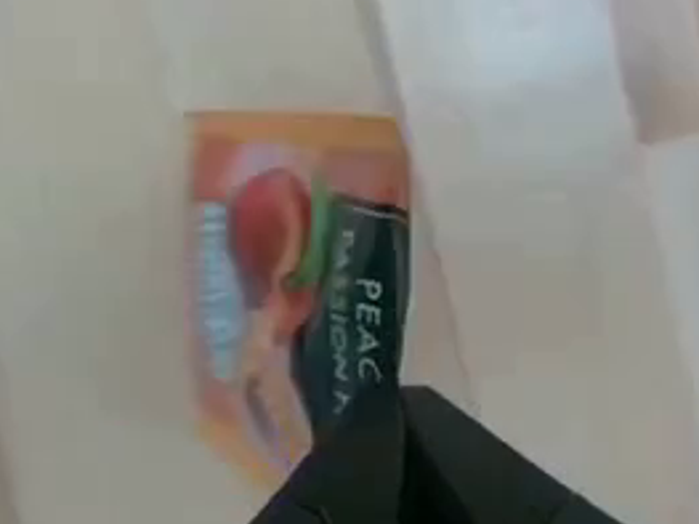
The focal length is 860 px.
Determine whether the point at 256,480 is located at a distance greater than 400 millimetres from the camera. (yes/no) no
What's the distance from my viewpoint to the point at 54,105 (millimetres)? ~166 millimetres
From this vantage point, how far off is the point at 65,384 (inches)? ~7 inches
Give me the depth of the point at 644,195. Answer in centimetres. ~17 centimetres
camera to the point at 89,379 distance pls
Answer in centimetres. ~17 centimetres
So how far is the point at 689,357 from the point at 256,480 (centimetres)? ~9 centimetres
